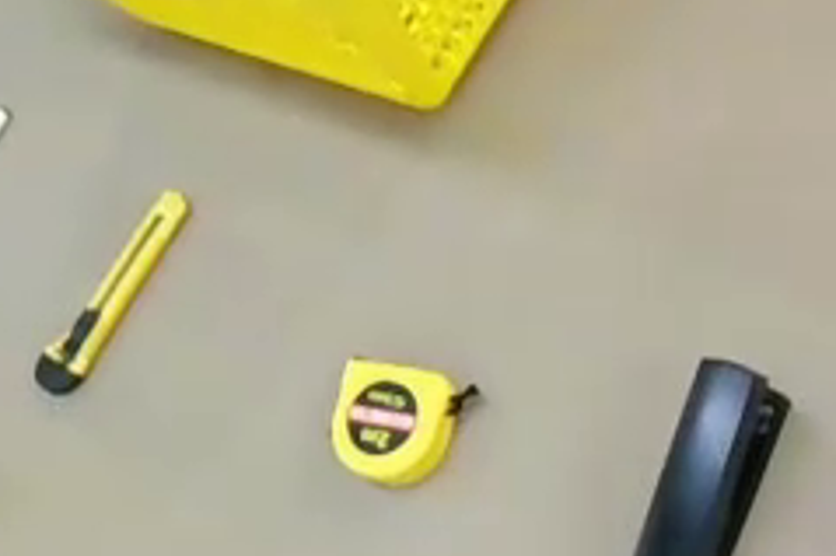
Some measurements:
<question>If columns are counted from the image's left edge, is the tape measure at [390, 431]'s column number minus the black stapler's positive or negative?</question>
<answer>Negative</answer>
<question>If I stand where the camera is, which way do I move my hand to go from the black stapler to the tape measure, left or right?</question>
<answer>Left</answer>
